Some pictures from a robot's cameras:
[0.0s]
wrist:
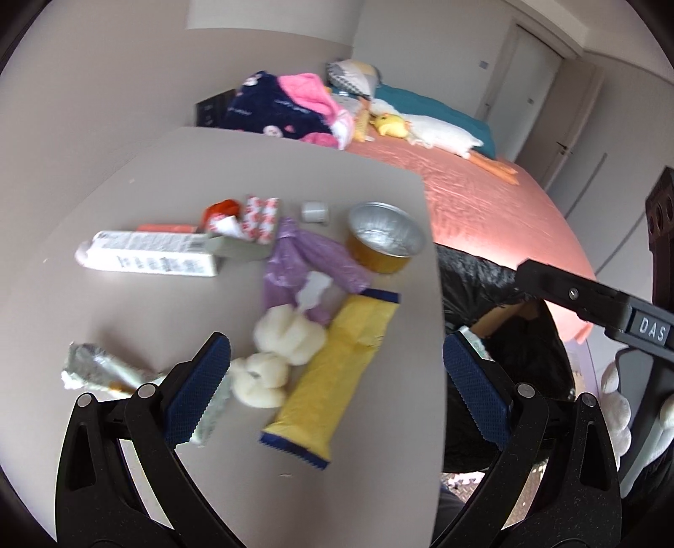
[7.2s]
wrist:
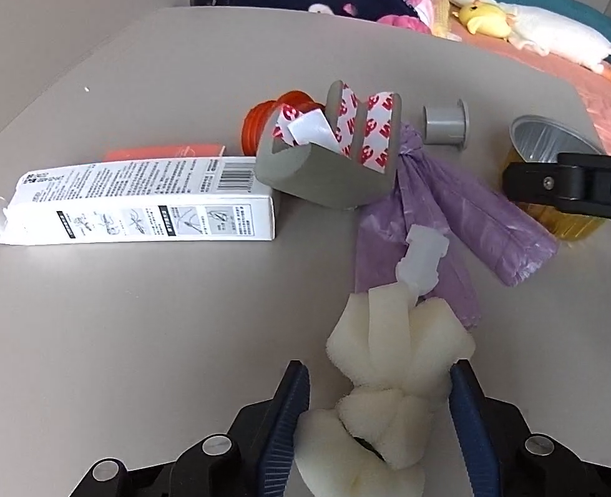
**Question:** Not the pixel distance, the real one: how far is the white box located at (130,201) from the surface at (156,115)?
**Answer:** 112 millimeters.

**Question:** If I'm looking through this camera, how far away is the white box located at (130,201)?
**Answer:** 153 millimeters.

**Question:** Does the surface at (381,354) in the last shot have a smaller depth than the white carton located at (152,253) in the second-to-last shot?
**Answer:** Yes.

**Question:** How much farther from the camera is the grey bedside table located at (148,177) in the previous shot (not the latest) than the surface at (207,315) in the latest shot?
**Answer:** 138 millimeters.

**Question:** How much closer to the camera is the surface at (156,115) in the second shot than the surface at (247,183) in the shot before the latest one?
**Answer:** 75 millimeters.

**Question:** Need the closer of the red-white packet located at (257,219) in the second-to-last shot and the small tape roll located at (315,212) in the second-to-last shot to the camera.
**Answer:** The red-white packet.

